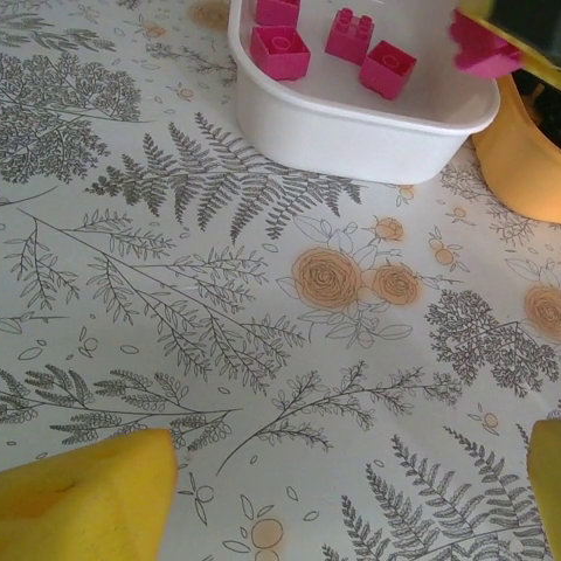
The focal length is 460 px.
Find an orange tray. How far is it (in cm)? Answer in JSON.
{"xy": [540, 181], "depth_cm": 28.8}
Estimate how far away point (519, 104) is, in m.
0.279
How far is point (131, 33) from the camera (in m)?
0.314
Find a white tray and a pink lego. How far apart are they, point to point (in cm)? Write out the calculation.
White tray: pixel (319, 123), depth: about 24.4 cm
Pink lego: pixel (351, 34), depth: about 34.7 cm
Offset in the image plane: about 10.6 cm
Depth offset = 34.7 - 24.4 = 10.3 cm
Distance = sqrt(offset in the image plane^2 + depth offset^2) = sqrt(10.6^2 + 10.3^2) = 14.8 cm
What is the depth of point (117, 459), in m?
0.076
